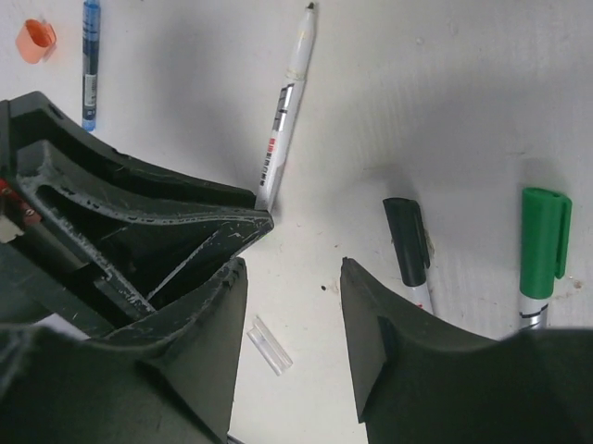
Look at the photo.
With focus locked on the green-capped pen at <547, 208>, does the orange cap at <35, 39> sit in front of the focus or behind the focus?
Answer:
behind the focus
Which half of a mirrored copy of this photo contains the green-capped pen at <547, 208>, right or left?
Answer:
left
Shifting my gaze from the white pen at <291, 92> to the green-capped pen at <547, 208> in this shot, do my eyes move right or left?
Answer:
right
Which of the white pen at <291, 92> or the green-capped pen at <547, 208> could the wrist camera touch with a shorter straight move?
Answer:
the green-capped pen
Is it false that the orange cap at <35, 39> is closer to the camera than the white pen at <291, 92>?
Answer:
yes
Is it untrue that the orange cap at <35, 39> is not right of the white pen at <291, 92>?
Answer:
no
